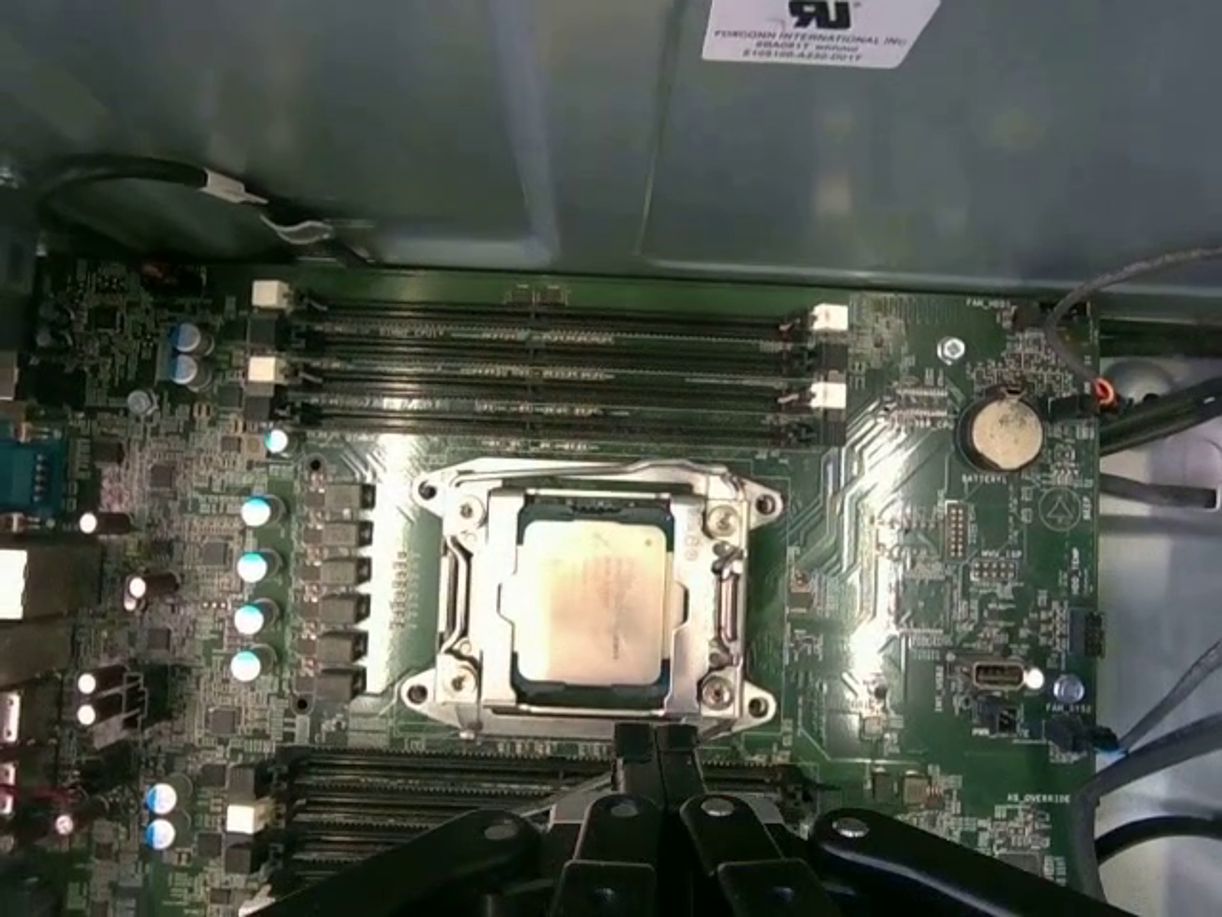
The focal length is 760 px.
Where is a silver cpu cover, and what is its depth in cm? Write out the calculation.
Location: (592, 597)
Edge pixels: (439, 592), (743, 603)
Apparent size = √((743 − 439)² + (603 − 592)²) = 304 px
Actual size ≈ 8.2 cm
Depth = focal length × actual size / apparent size = 760 × 8.2 / 304 = 20.5 cm
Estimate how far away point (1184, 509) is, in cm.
22.9
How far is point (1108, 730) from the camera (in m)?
0.197
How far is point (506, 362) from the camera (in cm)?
21.1
